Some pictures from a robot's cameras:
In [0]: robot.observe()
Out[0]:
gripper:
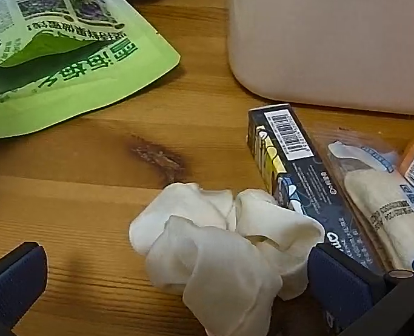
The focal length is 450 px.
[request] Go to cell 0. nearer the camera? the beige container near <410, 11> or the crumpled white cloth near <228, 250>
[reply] the crumpled white cloth
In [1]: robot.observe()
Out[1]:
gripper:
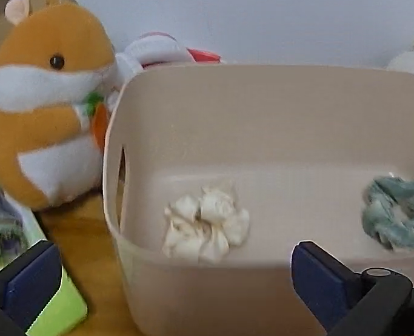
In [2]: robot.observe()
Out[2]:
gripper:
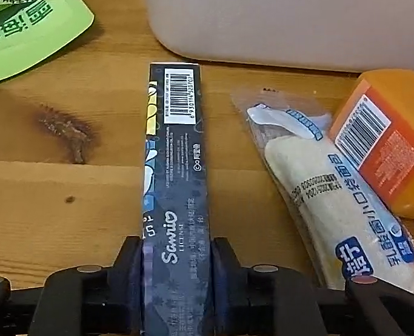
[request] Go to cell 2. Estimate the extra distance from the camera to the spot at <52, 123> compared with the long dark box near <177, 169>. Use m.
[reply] 0.053 meters
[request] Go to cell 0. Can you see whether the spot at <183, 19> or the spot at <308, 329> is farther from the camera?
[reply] the spot at <183, 19>
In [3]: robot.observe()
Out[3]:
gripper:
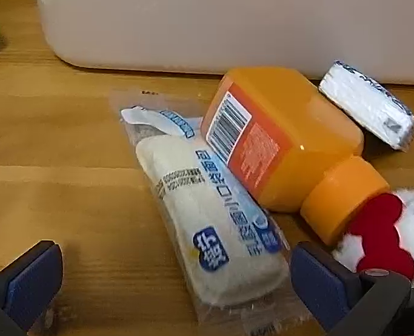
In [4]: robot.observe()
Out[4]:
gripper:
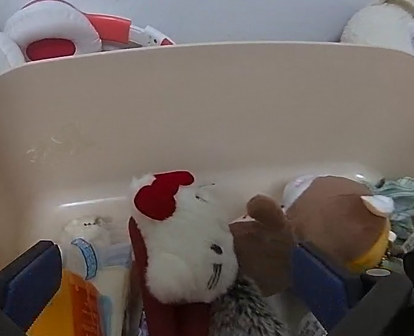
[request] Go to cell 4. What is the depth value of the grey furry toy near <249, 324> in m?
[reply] 0.224 meters
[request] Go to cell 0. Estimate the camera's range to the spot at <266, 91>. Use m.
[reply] 0.258 meters
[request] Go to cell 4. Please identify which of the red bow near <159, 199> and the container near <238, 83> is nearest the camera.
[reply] the red bow
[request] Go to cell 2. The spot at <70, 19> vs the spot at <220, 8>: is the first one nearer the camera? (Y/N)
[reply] N
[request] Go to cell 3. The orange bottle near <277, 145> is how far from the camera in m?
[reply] 0.176 meters
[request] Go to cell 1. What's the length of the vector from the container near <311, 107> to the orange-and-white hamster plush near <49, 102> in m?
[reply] 0.230 meters
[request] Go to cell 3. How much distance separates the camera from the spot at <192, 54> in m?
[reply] 0.238 meters
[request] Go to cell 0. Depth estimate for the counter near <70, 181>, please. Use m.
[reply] 0.222 meters
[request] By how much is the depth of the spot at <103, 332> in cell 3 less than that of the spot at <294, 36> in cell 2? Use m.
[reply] 0.057 meters
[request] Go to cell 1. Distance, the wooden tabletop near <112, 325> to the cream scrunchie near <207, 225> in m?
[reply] 0.108 meters
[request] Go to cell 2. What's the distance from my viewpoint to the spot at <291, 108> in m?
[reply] 0.211 meters
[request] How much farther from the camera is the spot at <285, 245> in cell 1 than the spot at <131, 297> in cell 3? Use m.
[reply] 0.209 meters
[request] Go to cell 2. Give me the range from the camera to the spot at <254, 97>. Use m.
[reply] 0.213 meters
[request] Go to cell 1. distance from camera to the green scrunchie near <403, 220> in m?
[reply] 0.378 meters
